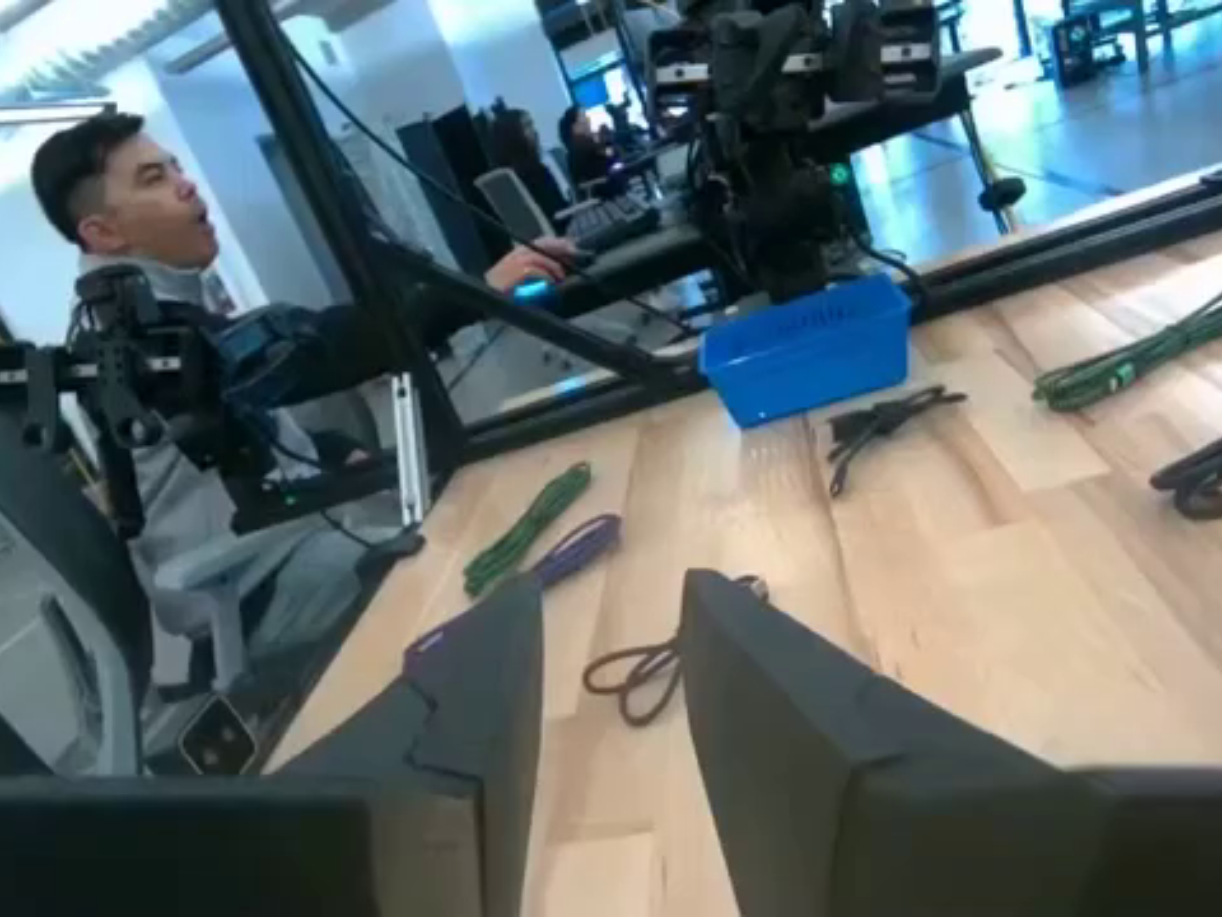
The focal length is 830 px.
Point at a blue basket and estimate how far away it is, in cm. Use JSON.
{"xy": [813, 352], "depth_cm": 59.1}
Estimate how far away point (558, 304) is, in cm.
124.1
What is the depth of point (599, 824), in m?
0.333
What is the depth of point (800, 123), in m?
0.550
